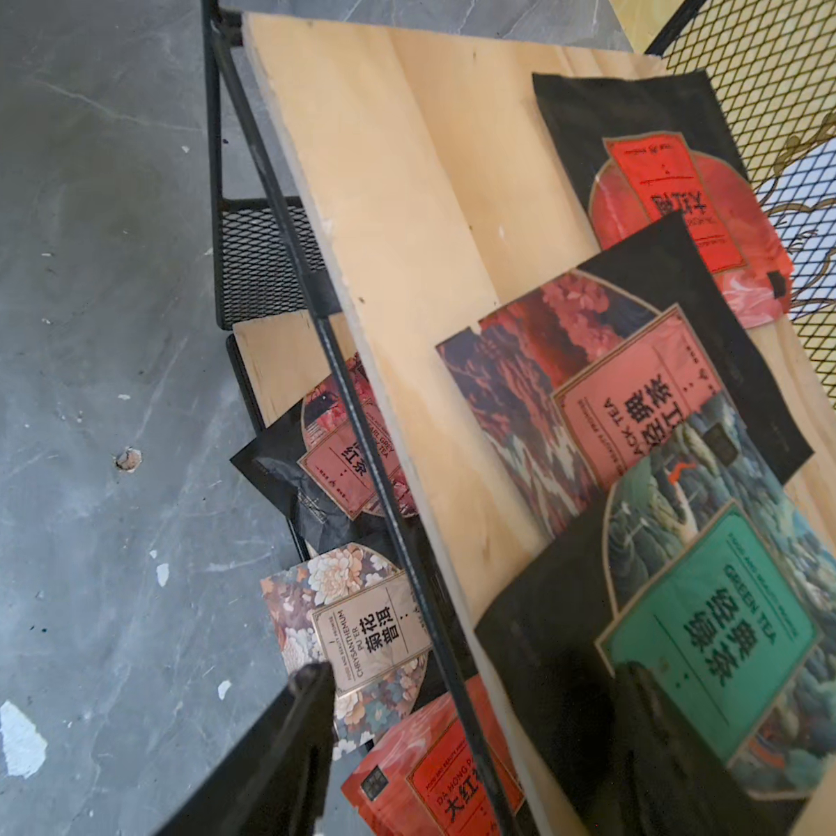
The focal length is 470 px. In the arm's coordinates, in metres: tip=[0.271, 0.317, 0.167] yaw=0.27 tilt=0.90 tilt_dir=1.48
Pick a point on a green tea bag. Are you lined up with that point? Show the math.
Green tea bag: at (715, 637)
Where the gripper would land, going straight down: (467, 689)
Error right in the image ~ 0.053 m
Error up in the image ~ 0.009 m
Image right, in the arm's axes = (cos(yaw), sin(yaw)) = (cos(0.27), sin(0.27)) = (0.964, 0.267)
Image up, in the arm's axes = (-sin(yaw), cos(yaw)) = (-0.267, 0.964)
Move = error right * image right + error up * image up = 0.053 * (0.964, 0.267) + 0.009 * (-0.267, 0.964) = (0.049, 0.023) m
Goal = tip + move = (0.271, 0.317) + (0.049, 0.023) = (0.320, 0.340) m
Length of the move = sqrt(0.049**2 + 0.023**2) = 0.054 m
Lined up (within 0.02 m)? 0.054 >= 0.02, so no
